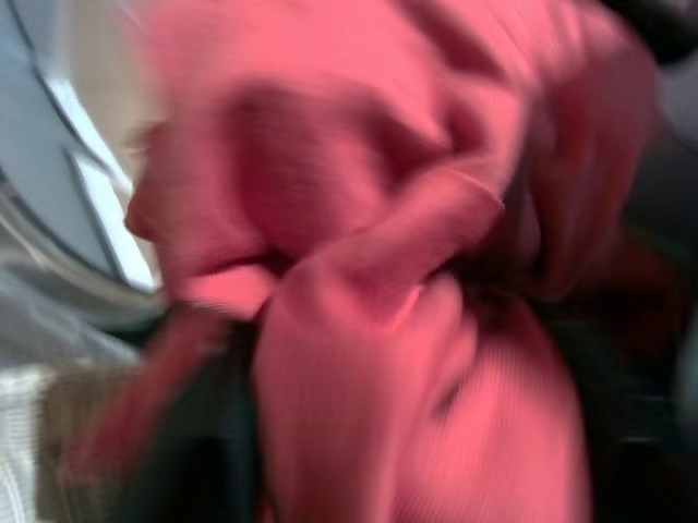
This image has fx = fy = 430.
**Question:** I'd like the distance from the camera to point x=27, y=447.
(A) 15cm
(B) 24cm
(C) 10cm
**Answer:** B

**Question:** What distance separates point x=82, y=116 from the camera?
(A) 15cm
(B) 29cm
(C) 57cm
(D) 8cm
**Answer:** B

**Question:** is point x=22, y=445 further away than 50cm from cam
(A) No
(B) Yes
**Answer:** A

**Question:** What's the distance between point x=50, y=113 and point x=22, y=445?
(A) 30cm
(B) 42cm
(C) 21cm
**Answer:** C

